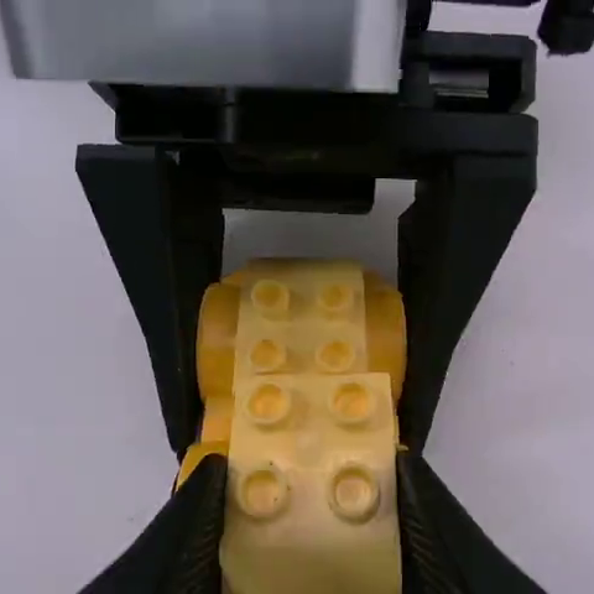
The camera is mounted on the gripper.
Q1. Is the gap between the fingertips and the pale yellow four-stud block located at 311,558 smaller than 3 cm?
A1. Yes.

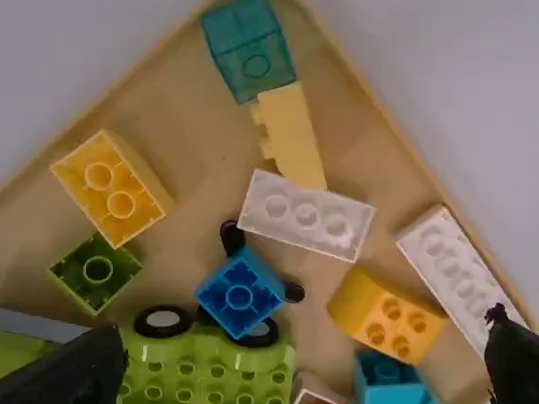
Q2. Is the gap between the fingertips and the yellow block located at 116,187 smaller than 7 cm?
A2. No.

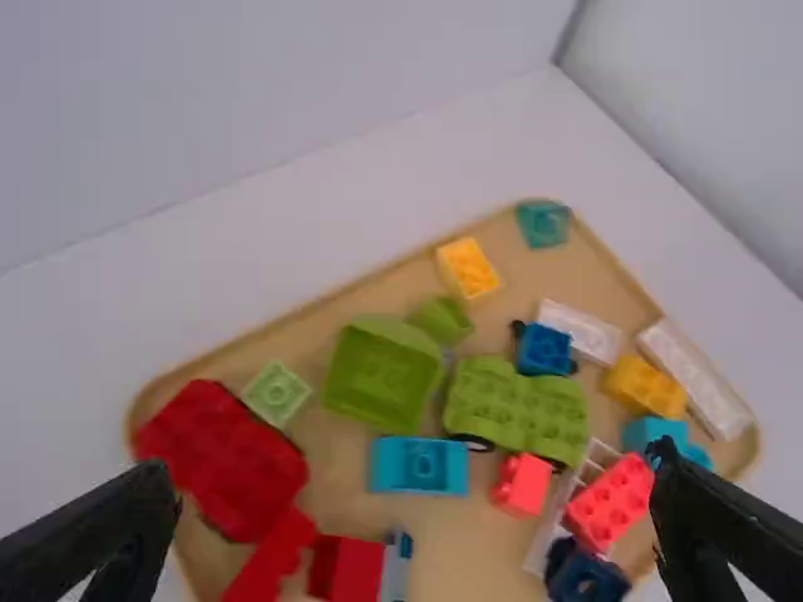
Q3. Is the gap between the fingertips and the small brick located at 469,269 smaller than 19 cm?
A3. No.

